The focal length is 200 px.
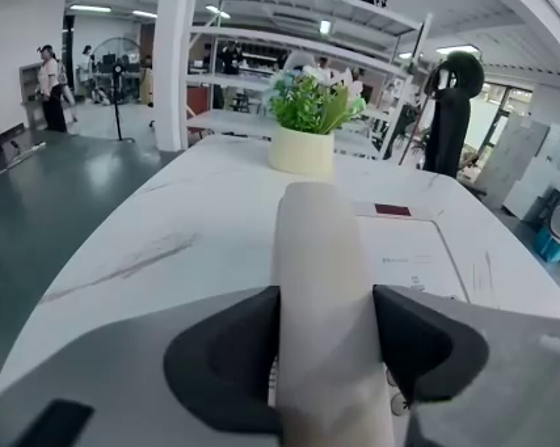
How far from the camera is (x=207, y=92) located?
6.568ft

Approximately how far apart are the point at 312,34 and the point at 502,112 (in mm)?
5409

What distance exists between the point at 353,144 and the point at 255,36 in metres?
1.31

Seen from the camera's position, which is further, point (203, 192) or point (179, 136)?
point (179, 136)

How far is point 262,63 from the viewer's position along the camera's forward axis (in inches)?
186.84

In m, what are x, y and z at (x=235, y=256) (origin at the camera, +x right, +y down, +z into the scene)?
(-0.046, 0.034, 0.209)

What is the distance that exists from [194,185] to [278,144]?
0.15 metres

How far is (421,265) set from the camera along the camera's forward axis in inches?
8.12

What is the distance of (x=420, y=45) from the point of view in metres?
0.89

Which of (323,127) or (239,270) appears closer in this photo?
(239,270)

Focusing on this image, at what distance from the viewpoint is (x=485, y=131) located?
2.51m

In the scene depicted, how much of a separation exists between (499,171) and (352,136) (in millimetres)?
2856

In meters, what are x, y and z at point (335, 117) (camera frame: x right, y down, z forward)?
(0.087, -0.177, 0.288)

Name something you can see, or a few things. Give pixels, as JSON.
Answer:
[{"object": "handset", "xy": [324, 283]}]

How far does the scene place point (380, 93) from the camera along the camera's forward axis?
167.3 cm

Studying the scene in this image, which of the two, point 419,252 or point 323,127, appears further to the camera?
point 323,127

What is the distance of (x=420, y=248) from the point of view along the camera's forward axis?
227mm

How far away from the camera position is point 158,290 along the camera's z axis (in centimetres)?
17.4
